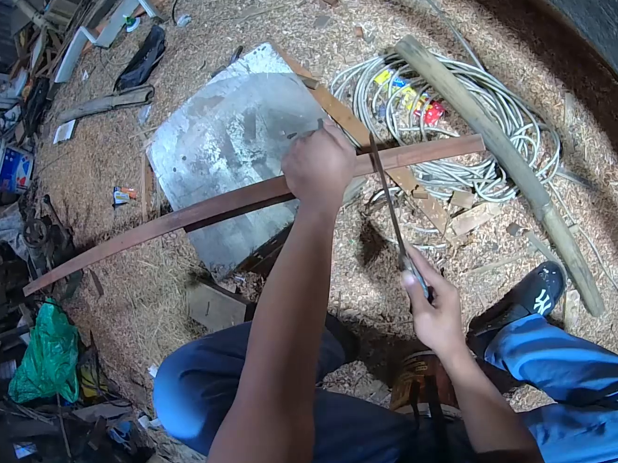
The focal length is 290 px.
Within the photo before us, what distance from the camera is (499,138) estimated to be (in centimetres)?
42.6

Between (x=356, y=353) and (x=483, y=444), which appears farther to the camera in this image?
(x=356, y=353)

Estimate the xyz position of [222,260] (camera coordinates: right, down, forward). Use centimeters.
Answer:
(-14.8, 4.7, 47.4)

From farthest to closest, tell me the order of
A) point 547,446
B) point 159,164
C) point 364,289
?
point 364,289
point 159,164
point 547,446

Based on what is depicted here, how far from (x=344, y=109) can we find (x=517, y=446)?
0.707 meters

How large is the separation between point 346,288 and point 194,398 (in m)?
0.467

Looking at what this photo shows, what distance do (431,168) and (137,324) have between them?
1018 millimetres

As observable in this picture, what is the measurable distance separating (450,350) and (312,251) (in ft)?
0.720

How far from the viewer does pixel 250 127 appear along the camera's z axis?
45.8 centimetres

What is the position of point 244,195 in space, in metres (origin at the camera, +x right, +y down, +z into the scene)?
(-0.103, -0.056, 0.443)

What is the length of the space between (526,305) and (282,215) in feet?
1.732

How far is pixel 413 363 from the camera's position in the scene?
0.583 metres

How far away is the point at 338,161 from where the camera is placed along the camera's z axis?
1.228 feet

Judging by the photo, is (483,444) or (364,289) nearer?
(483,444)

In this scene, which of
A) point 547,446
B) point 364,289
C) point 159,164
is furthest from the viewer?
point 364,289

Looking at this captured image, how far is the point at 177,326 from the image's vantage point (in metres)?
0.790

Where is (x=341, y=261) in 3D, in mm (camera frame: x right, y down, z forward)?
(73, 67, 648)

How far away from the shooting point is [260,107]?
1.488ft

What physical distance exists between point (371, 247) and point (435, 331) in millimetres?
306

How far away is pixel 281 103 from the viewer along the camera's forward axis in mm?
446

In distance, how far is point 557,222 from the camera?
419 mm

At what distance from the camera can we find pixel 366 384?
0.656 m

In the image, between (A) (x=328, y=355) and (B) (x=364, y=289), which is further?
(B) (x=364, y=289)
